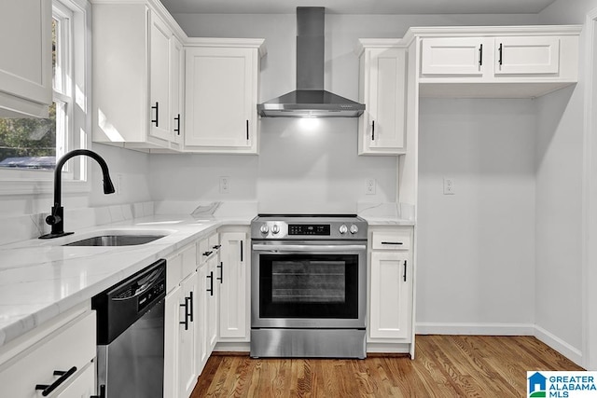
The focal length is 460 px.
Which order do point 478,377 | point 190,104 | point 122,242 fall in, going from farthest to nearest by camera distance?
1. point 190,104
2. point 478,377
3. point 122,242

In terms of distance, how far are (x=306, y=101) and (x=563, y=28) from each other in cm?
182

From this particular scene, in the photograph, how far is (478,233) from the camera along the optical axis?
12.1 ft

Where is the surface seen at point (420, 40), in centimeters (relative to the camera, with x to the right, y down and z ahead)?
(84, -110, 317)

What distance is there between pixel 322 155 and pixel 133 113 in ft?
5.23

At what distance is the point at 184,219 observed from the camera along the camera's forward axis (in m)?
3.25

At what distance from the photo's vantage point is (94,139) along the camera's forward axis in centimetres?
265

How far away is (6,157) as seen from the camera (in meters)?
2.02

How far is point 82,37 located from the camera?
256 centimetres

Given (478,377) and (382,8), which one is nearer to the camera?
(478,377)

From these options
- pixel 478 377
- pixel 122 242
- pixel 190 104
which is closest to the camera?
pixel 122 242

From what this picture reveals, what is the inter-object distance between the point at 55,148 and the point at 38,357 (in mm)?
1746

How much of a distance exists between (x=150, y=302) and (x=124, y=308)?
0.27 m

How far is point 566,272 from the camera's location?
10.6 feet

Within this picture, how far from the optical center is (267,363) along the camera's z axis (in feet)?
10.1

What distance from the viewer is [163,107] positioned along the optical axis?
2941 mm

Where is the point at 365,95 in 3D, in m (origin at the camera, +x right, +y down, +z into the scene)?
(0.50, -0.77, 3.42)

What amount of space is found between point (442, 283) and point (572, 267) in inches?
37.0

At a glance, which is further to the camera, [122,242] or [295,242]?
[295,242]

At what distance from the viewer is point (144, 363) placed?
1616mm

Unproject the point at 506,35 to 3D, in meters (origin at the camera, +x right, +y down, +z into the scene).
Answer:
(1.43, -1.13, 3.16)

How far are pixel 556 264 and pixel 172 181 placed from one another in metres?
3.01

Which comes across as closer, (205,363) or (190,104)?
(205,363)
